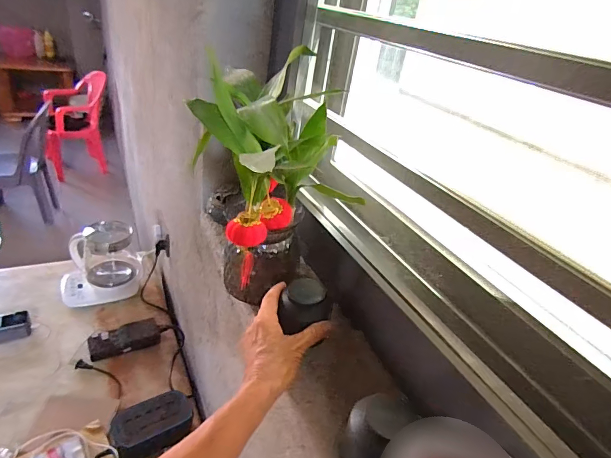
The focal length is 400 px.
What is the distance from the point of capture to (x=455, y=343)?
365 mm

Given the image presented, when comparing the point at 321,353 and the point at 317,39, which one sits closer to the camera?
the point at 321,353

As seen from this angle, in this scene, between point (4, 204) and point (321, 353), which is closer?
point (321, 353)

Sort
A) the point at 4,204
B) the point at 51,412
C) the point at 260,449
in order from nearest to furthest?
the point at 260,449, the point at 51,412, the point at 4,204

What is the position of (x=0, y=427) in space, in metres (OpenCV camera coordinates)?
(-0.623, 0.406, 0.805)

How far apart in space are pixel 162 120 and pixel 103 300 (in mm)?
551

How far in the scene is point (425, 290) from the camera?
0.44 metres

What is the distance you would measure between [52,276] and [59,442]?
0.57 m

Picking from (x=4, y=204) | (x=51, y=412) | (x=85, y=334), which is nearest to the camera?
(x=51, y=412)

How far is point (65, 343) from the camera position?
967 millimetres

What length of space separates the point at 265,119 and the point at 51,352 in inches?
35.06

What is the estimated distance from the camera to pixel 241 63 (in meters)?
0.62

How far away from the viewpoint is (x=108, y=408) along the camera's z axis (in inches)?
34.61

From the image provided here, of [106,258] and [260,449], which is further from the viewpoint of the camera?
[106,258]

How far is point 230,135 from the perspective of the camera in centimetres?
40.7

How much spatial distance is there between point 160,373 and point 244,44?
76.8 cm

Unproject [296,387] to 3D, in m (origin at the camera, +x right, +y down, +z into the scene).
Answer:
(-0.010, 0.175, 0.445)

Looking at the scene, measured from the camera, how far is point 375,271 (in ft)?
1.46

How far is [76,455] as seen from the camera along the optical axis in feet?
2.53

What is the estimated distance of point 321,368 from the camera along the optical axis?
1.505 feet

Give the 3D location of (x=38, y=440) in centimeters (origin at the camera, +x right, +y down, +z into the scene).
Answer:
(-52.6, 41.7, 77.9)

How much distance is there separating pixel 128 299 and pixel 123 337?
0.594ft

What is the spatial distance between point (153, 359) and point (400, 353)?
0.76 metres
